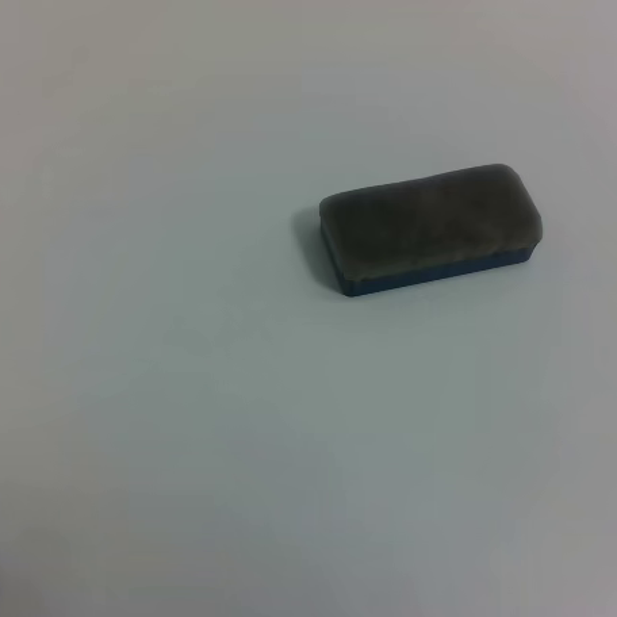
Q: Roughly how long would you say the board eraser @ (462, 222) is?
1: 11.5 cm 2: 3.8 cm 3: 6.6 cm
A: 1
Q: Teleop here, how wide is the board eraser @ (462, 222) so I can set the jaws?
1: 10.5 cm 2: 5.6 cm 3: 19.7 cm 4: 37.0 cm
A: 2
